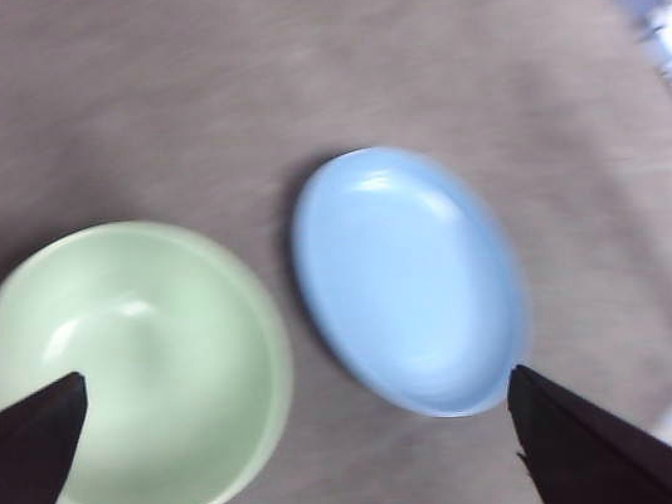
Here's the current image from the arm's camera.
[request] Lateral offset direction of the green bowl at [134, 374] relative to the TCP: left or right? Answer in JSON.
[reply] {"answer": "left"}
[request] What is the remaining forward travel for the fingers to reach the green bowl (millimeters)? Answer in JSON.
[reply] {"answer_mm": 161}
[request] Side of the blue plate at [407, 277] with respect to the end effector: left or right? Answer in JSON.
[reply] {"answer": "right"}
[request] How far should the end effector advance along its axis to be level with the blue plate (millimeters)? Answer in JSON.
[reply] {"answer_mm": 288}
